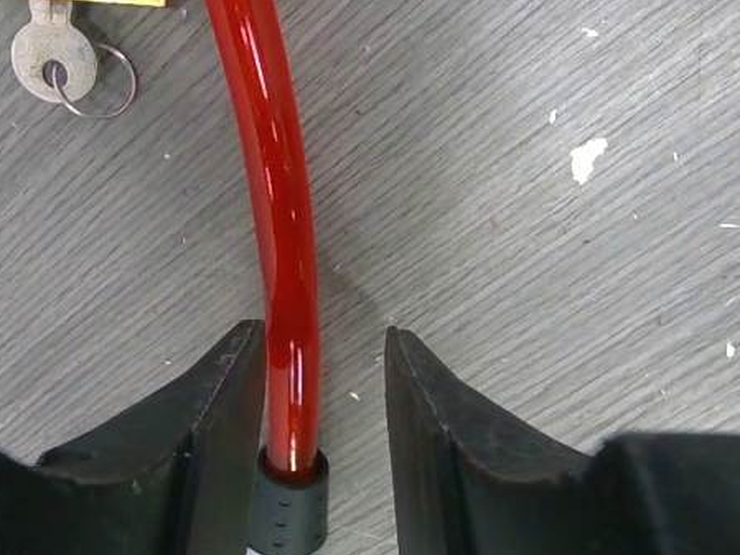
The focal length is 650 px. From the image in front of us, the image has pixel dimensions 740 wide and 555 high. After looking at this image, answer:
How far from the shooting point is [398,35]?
14.0cm

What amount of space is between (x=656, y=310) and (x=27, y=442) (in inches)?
6.93

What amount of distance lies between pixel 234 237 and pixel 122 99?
41 millimetres

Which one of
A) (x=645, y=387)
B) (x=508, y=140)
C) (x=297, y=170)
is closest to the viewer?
(x=297, y=170)

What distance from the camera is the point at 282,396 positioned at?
0.141m

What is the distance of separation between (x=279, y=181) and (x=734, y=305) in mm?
115

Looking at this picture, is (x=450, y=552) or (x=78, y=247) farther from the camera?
(x=78, y=247)

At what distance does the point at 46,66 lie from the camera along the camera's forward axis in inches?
5.34

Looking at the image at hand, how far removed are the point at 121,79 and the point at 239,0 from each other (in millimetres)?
45

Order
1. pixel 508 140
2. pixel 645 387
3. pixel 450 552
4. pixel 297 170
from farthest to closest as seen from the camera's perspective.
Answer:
pixel 645 387, pixel 508 140, pixel 297 170, pixel 450 552

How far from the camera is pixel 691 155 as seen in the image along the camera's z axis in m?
0.148

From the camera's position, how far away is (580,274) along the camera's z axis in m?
0.159

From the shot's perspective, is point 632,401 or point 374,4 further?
point 632,401

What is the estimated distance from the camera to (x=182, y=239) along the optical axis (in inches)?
6.24

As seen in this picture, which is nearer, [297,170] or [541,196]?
[297,170]

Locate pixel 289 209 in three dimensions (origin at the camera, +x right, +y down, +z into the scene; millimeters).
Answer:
(-16, -13, 127)

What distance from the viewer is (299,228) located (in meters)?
0.129

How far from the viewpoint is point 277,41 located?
120 millimetres

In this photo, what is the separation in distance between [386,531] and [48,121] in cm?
14.4

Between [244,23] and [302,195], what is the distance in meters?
0.034

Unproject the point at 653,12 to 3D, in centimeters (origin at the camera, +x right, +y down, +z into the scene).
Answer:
(5.9, -5.6, 13.7)

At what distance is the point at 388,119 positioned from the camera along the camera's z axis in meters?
0.146

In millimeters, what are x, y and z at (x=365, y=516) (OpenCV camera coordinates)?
(-2, 69, 189)
